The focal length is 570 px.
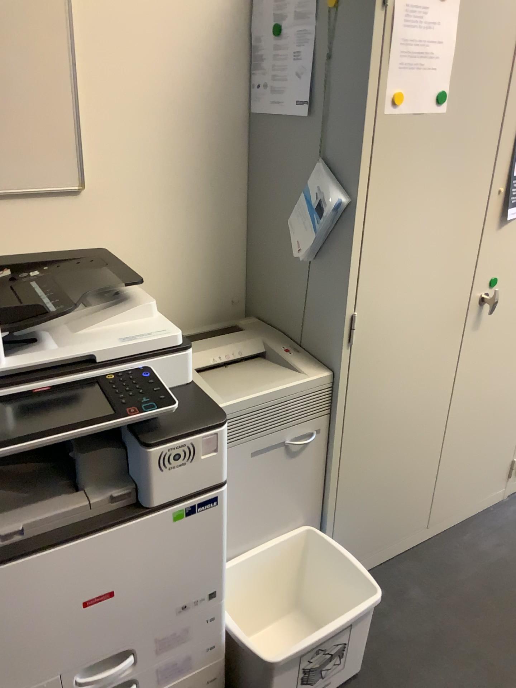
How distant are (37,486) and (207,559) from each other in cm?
40

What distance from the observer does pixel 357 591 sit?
1.61m

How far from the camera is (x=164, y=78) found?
60.6 inches

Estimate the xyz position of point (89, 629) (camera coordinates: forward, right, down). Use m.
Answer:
(1.15, -0.34, 0.59)

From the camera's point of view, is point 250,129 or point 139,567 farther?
point 250,129

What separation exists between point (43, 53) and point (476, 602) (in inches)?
80.6

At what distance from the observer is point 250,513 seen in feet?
5.26

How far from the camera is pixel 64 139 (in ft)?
4.71

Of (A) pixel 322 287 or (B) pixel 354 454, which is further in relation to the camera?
(B) pixel 354 454

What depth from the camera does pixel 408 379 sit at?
5.77 feet

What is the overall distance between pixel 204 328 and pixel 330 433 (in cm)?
52

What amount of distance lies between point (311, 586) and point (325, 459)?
0.41 m

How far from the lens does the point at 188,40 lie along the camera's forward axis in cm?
154

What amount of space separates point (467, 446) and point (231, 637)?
1.14 m

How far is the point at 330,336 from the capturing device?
155 cm

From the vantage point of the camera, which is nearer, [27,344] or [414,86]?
[27,344]

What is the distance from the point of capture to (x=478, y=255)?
1.73 metres

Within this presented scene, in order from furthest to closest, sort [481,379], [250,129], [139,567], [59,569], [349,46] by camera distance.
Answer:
[481,379], [250,129], [349,46], [139,567], [59,569]

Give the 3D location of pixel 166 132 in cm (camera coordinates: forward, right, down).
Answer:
(160, -25, -57)

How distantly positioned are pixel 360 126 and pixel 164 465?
889mm

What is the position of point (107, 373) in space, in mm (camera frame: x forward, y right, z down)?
(1147, -300, 75)

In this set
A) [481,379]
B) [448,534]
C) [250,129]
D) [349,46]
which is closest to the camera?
[349,46]

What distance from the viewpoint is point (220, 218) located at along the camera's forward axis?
1.79 meters
